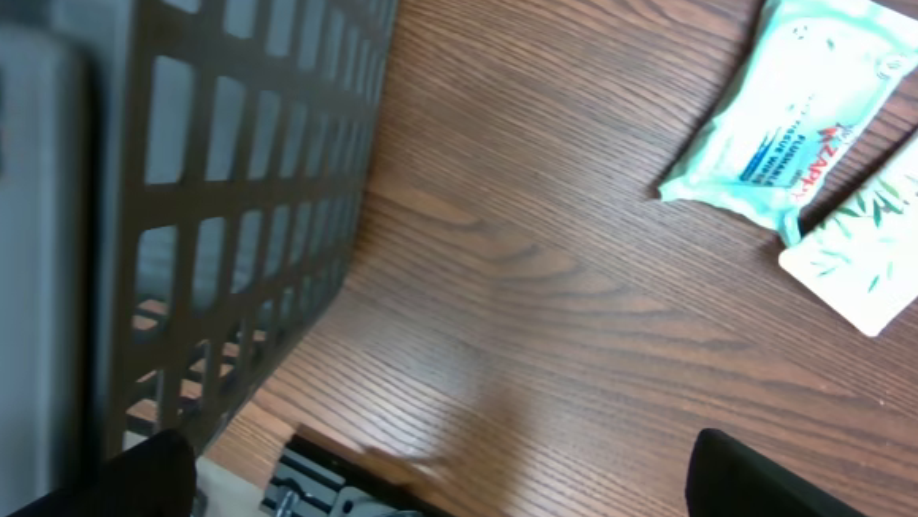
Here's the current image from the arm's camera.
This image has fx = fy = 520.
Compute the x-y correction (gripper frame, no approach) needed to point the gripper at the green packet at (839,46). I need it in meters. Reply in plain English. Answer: 0.207 metres to the right and 0.063 metres up, then it's aligned.
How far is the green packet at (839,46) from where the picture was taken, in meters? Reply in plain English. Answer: Roughly 0.258 metres from the viewpoint.
